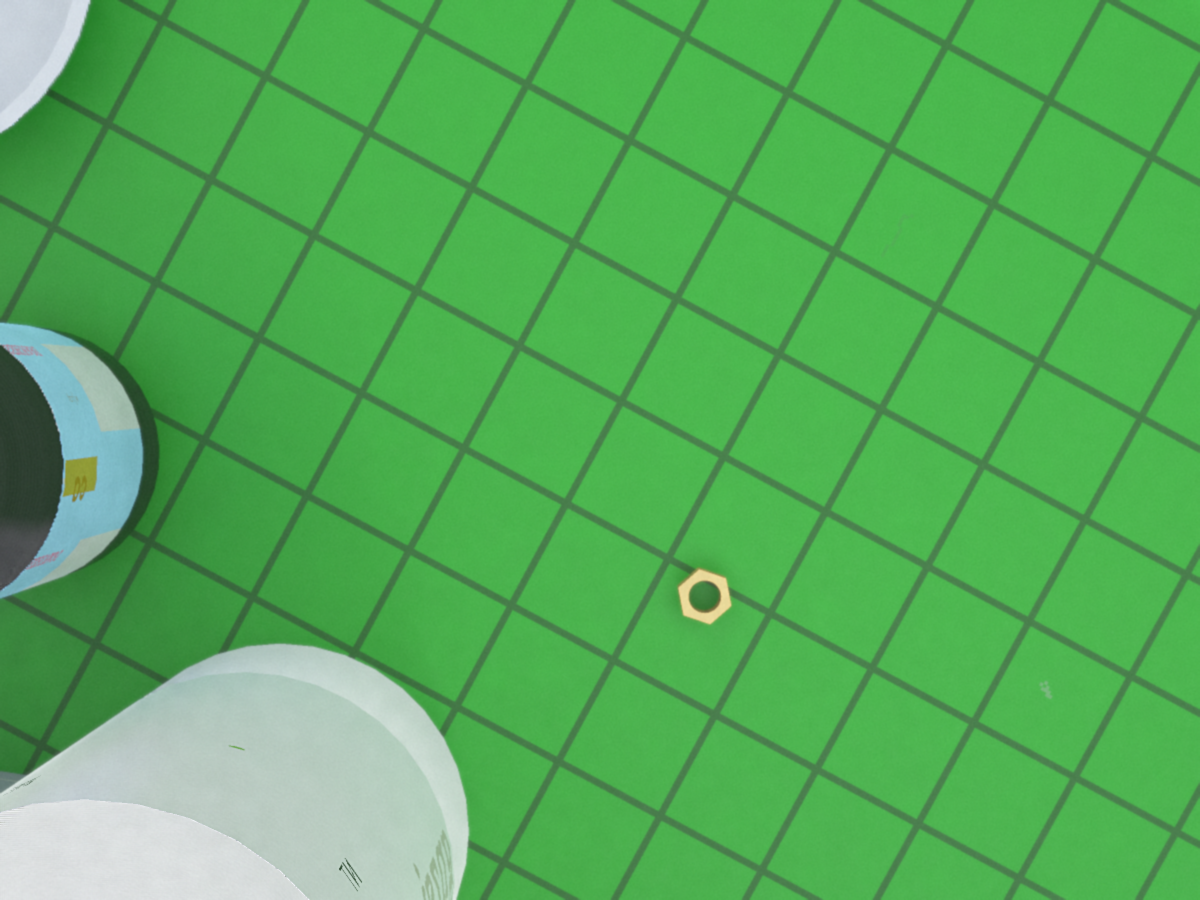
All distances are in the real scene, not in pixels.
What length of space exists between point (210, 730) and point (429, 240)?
0.13m

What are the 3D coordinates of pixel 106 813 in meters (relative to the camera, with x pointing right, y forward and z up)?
(-0.060, 0.239, -0.044)

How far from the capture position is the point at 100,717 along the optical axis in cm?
39.6

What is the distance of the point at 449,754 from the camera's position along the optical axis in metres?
0.39

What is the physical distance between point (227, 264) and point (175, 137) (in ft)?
0.09

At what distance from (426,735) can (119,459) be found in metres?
0.08

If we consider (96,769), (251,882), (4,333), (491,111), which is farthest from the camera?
(491,111)

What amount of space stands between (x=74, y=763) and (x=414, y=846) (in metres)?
0.06

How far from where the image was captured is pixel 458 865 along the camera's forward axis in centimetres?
36.8

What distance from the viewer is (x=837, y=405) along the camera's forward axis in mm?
394

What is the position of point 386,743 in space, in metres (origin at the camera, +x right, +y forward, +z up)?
(-0.038, 0.346, -0.052)

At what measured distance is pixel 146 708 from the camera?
0.33 m

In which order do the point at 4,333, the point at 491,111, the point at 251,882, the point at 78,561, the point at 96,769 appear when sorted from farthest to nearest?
the point at 491,111, the point at 78,561, the point at 4,333, the point at 96,769, the point at 251,882

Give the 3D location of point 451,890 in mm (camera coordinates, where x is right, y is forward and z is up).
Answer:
(-26, 349, -79)

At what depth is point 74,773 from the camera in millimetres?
264

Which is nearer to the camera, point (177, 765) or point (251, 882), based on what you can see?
point (251, 882)

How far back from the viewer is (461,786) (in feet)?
1.29

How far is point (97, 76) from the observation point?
1.285 ft

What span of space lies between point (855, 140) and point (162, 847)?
0.22 metres

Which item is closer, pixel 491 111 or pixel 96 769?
pixel 96 769

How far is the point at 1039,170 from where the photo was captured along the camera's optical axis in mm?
392

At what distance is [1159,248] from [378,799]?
194 millimetres
